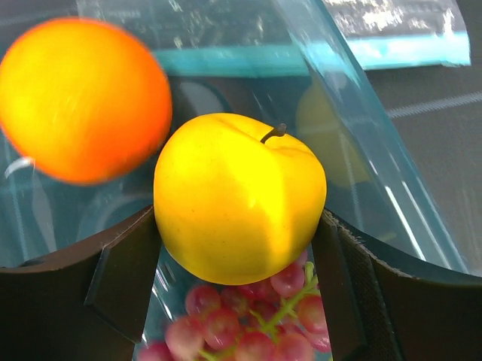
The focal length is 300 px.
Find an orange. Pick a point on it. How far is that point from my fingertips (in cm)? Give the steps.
Where the fingertips would meet: pixel (236, 215), depth ≈ 14.9 cm
Orange: pixel (86, 104), depth ≈ 12.3 cm
Forward = object depth - fingertip depth = 12.3 - 14.9 = -2.6 cm
Right of the fingertips ≈ -6.3 cm
Down from the fingertips ≈ -5.0 cm
Distance = sqrt(forward^2 + right^2 + down^2) = sqrt((-2.6)^2 + (-6.3)^2 + (-5.0)^2) = 8.5 cm
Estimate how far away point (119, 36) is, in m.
0.138
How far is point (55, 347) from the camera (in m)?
0.068
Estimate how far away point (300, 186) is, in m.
0.114
